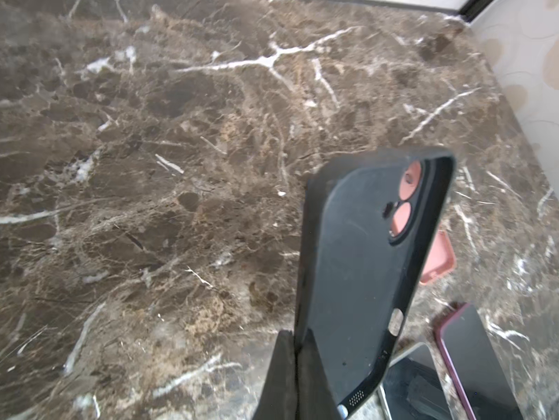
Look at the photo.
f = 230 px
Does point <45, 269> or point <263, 97> sit farther from the camera?

point <263, 97>

I'd like the distance from the camera to point <227, 203>. Measure in millimetres.

approximately 219 mm

Q: distance between point <138, 272> and point <227, 203>? Measure in millimetres.

approximately 85 mm

Please report the distance between the lens and point <332, 98>. Measure in millimetres.

approximately 294 mm

When you look at this picture and think about how far things are from the camera, which would you say is nearer, point <331, 171> or point <188, 286>?

point <331, 171>

What's the depth to point <138, 272>? Measure in millimetres.

approximately 185 mm

Calculate the distance from point <188, 286> to point <332, 98>. Measure in millimetres.

approximately 255 mm

